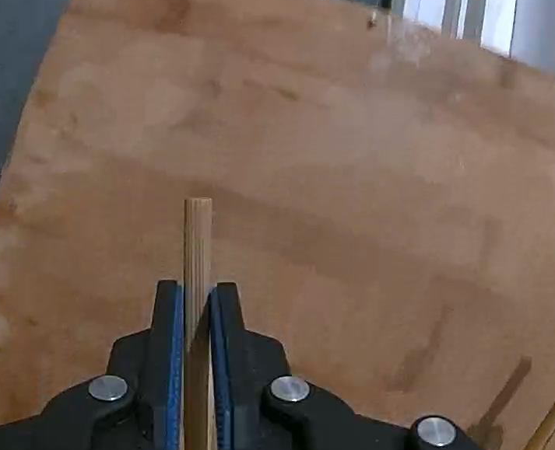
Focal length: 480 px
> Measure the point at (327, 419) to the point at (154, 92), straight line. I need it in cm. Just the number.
17.5
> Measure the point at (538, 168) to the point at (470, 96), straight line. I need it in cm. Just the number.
5.1
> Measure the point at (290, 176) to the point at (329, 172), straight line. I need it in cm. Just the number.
1.8
